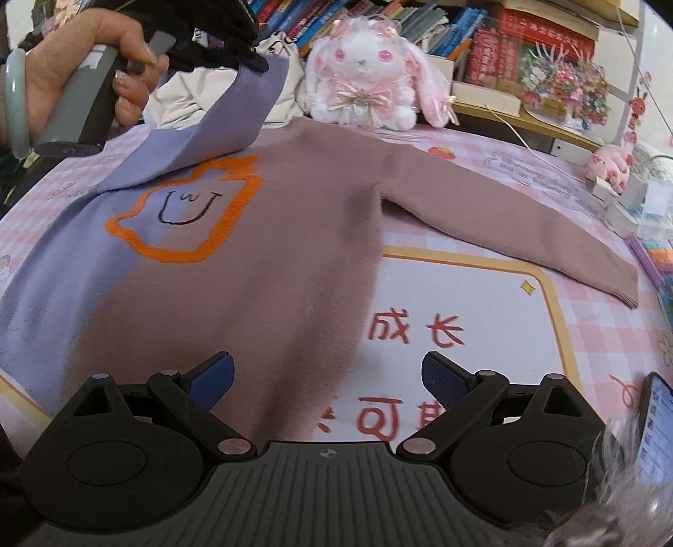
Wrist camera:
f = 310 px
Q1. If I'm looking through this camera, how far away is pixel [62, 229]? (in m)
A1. 0.273

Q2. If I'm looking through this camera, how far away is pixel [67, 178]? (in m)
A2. 0.396

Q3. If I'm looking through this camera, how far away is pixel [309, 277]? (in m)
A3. 0.212

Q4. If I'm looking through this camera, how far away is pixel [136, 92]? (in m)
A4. 0.135

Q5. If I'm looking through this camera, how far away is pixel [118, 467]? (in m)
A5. 0.042

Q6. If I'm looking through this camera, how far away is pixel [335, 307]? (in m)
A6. 0.193

